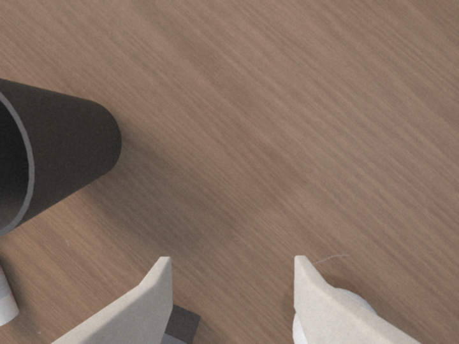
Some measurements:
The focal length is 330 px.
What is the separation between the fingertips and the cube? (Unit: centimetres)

I estimate 14.5 cm.

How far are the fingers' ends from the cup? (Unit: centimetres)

It measures 11.6 cm.

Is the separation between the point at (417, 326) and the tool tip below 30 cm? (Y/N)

Y.

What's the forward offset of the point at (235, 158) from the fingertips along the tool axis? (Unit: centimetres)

Still 11.1 cm.

